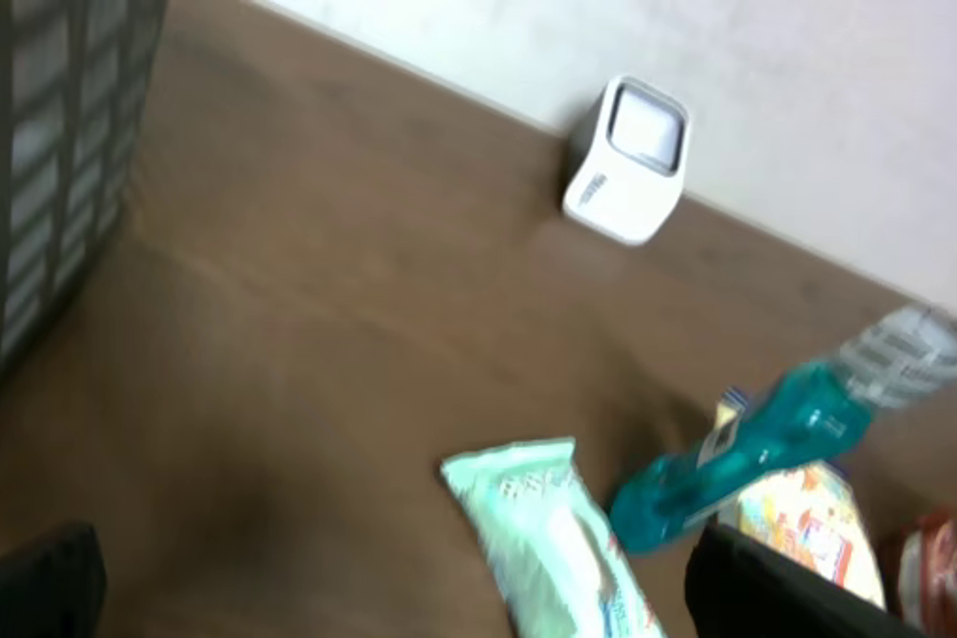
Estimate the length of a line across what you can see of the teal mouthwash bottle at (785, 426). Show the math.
Physical size: about 3.2 cm
Edge pixels: (767, 394), (805, 461)
Size in pixels = sqrt((805 - 767)^2 + (461 - 394)^2) = 77 px
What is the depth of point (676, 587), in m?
0.334
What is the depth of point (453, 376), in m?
0.365
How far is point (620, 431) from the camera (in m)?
0.390
